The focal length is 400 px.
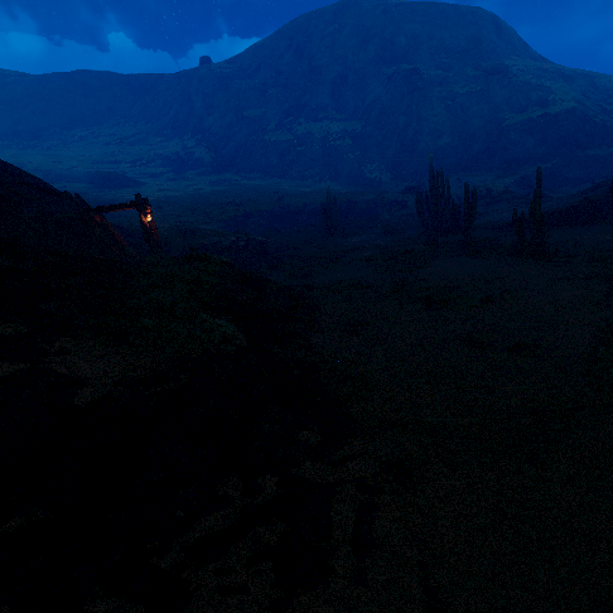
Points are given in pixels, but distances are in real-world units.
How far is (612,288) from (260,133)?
248ft

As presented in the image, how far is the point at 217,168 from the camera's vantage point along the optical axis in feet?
241

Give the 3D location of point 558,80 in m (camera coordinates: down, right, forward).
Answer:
(-38.90, 43.46, 69.65)

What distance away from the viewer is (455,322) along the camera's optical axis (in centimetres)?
1215

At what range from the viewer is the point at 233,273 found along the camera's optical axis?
43.1ft

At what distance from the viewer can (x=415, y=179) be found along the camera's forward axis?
2267 inches

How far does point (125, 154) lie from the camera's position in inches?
3384

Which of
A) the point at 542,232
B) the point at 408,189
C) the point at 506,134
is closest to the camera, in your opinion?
the point at 542,232

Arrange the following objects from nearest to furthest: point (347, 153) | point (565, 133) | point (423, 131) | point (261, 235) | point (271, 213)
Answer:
point (261, 235) → point (271, 213) → point (565, 133) → point (423, 131) → point (347, 153)

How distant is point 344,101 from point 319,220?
2016 inches

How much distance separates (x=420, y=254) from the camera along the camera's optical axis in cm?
2355

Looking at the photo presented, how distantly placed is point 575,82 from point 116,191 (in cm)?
7647

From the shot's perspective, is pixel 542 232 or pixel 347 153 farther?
pixel 347 153

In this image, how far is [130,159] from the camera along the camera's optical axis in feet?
270

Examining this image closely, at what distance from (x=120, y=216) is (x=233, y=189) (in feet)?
70.7

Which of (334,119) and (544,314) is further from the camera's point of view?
(334,119)

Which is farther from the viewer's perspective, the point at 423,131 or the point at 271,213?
the point at 423,131

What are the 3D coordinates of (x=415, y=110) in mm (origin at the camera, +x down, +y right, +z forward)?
(-31228, 17662, 66296)

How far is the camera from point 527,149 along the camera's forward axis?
5331cm

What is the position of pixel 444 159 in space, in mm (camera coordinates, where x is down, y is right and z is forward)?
(-21070, 20016, 58632)

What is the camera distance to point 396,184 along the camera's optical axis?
57.9m

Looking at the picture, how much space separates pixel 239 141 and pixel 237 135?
307cm

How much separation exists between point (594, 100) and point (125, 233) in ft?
234
